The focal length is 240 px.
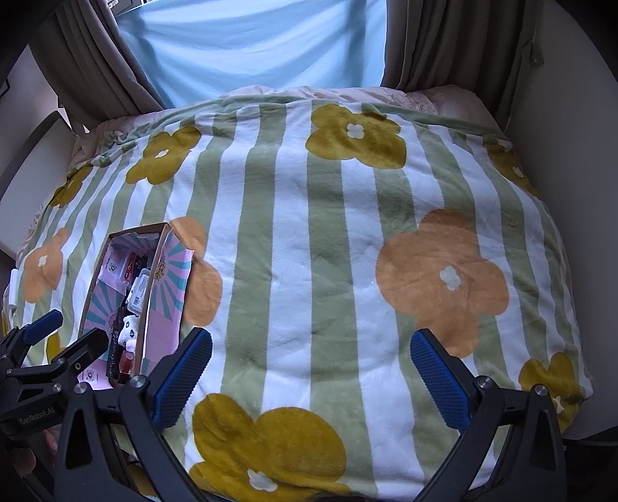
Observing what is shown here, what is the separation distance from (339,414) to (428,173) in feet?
1.587

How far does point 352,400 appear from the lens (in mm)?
291

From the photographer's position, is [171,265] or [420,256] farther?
[420,256]

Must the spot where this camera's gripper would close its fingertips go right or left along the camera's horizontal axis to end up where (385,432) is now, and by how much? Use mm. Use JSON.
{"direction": "right", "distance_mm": 104}

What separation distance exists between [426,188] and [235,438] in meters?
0.562

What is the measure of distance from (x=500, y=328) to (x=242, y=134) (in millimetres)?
767

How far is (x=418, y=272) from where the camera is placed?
392mm

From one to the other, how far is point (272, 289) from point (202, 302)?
133 millimetres

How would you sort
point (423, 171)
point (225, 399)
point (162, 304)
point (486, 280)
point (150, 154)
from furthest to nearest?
point (150, 154)
point (423, 171)
point (486, 280)
point (162, 304)
point (225, 399)

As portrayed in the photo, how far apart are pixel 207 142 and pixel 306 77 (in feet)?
1.931

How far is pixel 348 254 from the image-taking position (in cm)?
42.4

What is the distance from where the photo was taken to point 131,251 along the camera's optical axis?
413 mm

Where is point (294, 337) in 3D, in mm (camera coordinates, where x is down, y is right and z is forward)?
(119, -23, 367)

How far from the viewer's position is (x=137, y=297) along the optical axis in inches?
13.64

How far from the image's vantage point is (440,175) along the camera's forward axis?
426mm

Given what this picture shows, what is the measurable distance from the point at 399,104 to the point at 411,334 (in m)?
0.671

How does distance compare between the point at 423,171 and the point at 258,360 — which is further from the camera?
the point at 423,171

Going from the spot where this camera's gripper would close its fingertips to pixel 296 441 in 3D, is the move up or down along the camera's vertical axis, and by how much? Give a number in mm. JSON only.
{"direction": "down", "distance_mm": 199}

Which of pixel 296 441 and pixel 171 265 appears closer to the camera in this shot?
pixel 296 441

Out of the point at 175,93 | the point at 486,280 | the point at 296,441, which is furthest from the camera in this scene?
the point at 175,93

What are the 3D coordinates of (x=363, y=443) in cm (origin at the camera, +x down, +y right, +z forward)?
(23.8, 7.3, 24.0)

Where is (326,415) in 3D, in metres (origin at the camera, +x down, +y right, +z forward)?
(0.210, 0.025, 0.277)

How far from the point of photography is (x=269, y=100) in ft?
1.904

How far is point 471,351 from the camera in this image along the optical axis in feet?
1.029

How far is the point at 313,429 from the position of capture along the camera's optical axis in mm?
260

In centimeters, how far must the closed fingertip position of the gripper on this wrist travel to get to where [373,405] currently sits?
23.8

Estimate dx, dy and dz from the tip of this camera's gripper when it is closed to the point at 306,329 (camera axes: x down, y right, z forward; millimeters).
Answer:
(71, -6, 243)
